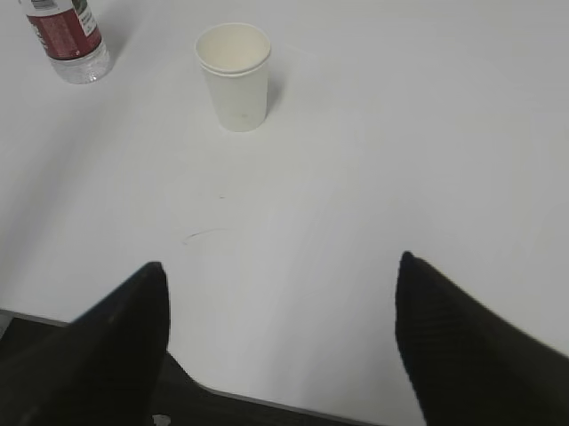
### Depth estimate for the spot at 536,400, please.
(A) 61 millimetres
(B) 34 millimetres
A

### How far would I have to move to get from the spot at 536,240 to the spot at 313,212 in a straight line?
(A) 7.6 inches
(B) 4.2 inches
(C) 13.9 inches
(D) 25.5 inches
A

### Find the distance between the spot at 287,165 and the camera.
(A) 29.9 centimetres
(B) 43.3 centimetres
B

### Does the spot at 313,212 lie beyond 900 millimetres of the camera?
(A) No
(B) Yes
A

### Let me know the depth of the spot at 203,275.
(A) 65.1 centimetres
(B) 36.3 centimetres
B

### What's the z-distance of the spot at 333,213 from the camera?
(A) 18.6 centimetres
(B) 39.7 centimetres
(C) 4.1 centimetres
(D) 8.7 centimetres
B

